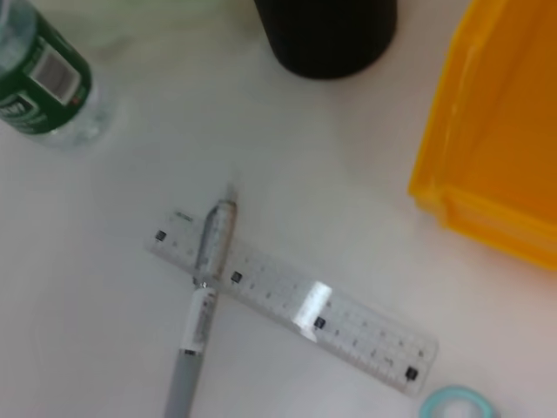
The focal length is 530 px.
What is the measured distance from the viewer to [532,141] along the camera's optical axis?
10.84 inches

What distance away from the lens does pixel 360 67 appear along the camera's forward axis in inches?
12.18

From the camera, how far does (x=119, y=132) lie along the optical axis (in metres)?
0.34

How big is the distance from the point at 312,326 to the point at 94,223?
0.487 feet

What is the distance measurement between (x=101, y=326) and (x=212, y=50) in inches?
7.30

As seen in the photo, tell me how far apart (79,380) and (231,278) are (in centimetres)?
9.9

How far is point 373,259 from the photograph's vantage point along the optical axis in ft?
0.90

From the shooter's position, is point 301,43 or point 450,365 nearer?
point 450,365

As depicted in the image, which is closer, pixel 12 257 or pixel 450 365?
pixel 450 365

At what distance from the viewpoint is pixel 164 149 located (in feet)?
1.08

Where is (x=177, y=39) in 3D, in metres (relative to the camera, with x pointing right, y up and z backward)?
(-0.072, 0.115, -0.357)

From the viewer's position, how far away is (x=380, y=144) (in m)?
0.30

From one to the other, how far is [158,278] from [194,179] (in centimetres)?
6.2

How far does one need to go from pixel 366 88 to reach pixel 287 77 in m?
0.05

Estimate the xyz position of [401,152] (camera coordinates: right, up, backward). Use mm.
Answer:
(65, 32, -292)

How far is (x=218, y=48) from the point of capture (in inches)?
13.59

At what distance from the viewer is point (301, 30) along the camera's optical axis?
0.915 feet

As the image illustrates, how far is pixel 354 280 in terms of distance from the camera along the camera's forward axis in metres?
0.27

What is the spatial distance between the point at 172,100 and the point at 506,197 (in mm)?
207

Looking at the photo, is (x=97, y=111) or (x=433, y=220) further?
(x=97, y=111)

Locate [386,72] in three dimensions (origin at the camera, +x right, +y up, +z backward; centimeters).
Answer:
(6.0, 8.1, -31.1)
